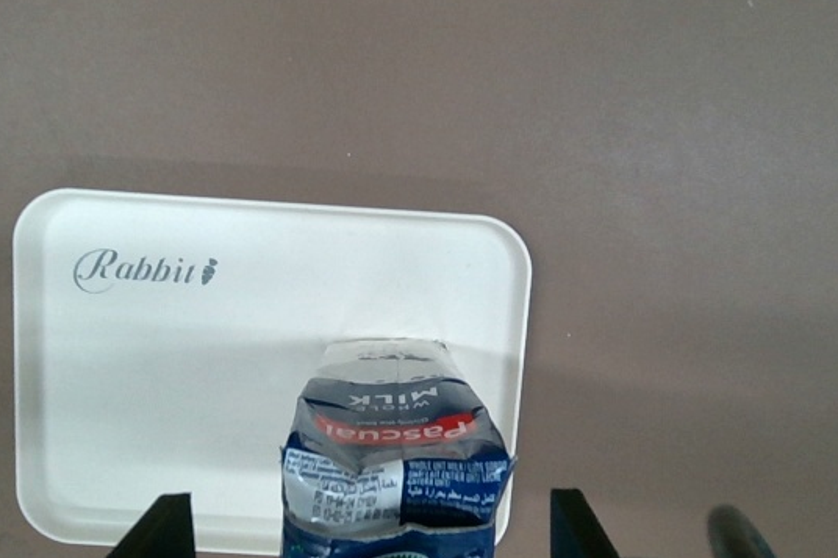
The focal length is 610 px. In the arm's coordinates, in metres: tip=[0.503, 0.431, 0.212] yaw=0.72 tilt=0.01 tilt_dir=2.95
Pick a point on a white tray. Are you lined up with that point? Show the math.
White tray: at (160, 386)
Spot straight below the gripper: (373, 490)
Offset right in the picture ≈ -0.146 m
Offset up in the picture ≈ -0.027 m (as if seen from straight overhead; perspective puts the point's pixel above the landing spot)
Picture right, in the arm's axes = (cos(yaw), sin(yaw)) = (cos(0.72), sin(0.72)) = (0.752, 0.659)
Picture up, in the arm's axes = (-sin(yaw), cos(yaw)) = (-0.659, 0.752)
Move = offset right · picture right + offset up · picture up = -0.146 · (0.752, 0.659) + (-0.027) · (-0.659, 0.752) = (-0.092, -0.117) m
Goal = tip + move = (0.503, 0.431) + (-0.092, -0.117) = (0.411, 0.314) m
Distance to move = √((-0.092)² + (-0.117)²) = 0.149 m
Lined up (within 0.02 m)? 0.149 ≥ 0.02, so no
